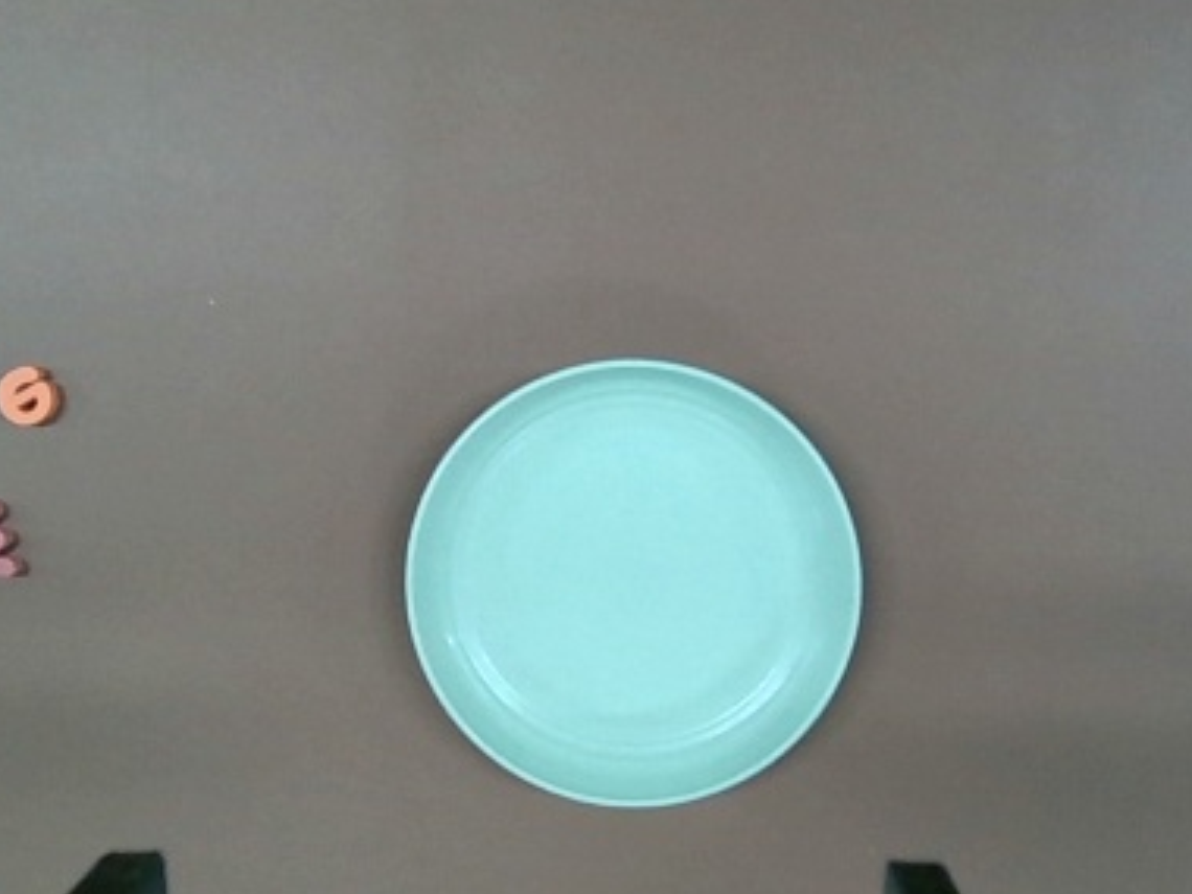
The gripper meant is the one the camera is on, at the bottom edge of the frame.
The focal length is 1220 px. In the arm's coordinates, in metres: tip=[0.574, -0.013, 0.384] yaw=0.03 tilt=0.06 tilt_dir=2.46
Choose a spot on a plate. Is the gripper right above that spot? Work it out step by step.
Plate: at (632, 550)
Going straight down, the gripper lands at: (621, 514)
Offset right in the picture ≈ 0.005 m
Offset up in the picture ≈ -0.016 m
Picture right, in the arm's axes = (cos(yaw), sin(yaw)) = (cos(0.03), sin(0.03)) = (1.000, 0.030)
Picture up, in the arm's axes = (-sin(yaw), cos(yaw)) = (-0.030, 1.000)
Move = offset right × picture right + offset up × picture up = 0.005 × (1.000, 0.030) + (-0.016) × (-0.030, 1.000) = (0.005, -0.016) m
Goal = tip + move = (0.574, -0.013) + (0.005, -0.016) = (0.579, -0.029) m
Distance to move = √(0.005² + (-0.016)²) = 0.017 m
Lined up (within 0.02 m)? 0.017 < 0.02, so yes
